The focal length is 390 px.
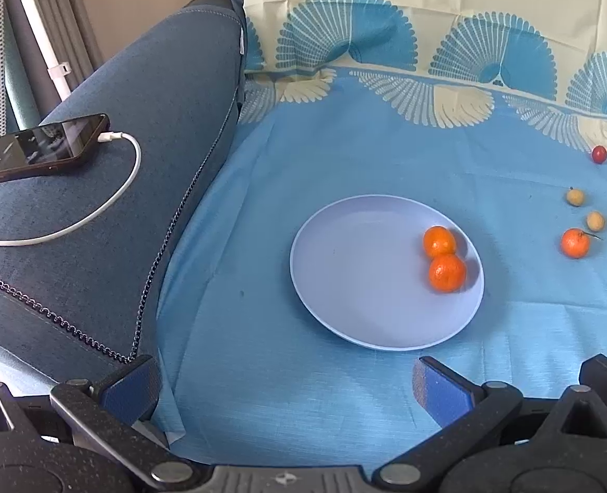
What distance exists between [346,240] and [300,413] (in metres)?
0.188

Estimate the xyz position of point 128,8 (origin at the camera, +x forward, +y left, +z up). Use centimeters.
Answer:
(77.3, 43.1, 61.0)

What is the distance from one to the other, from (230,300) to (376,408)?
0.174m

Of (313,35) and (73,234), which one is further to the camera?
(313,35)

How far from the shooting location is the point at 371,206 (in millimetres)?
433

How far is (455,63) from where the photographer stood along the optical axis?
622 millimetres

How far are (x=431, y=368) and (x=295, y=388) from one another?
215mm

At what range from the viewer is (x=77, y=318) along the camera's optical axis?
0.243m

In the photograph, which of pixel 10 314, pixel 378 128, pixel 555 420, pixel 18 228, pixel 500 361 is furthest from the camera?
pixel 378 128

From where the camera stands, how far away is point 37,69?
0.617 meters

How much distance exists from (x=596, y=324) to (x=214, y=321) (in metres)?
0.408

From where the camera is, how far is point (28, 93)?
0.636m

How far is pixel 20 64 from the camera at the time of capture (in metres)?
0.586

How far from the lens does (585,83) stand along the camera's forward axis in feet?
1.899

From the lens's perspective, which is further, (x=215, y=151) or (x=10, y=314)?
(x=215, y=151)

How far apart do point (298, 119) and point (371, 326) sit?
0.359 metres

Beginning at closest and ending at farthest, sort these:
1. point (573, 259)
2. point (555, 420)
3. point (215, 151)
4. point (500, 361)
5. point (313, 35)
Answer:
point (555, 420) < point (500, 361) < point (573, 259) < point (215, 151) < point (313, 35)

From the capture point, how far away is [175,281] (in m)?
0.391

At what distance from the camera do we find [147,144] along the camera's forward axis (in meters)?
0.361

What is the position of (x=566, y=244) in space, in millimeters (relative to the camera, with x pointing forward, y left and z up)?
(391, -316, 7)

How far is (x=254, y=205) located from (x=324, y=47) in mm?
350

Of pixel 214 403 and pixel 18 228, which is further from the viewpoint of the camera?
pixel 214 403

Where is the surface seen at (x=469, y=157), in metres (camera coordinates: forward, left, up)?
(0.517, -0.241, 0.131)
